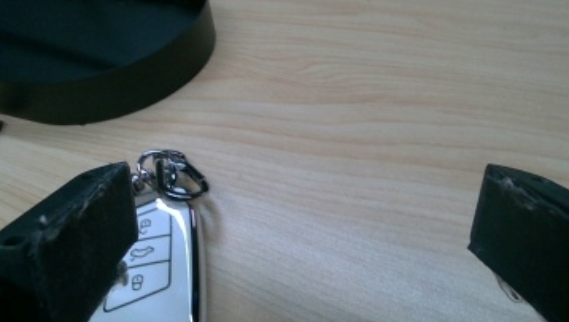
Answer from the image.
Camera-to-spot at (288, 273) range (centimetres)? Approx. 13.6 cm
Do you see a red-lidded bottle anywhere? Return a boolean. False
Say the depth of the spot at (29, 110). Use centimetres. Approx. 18.8 cm
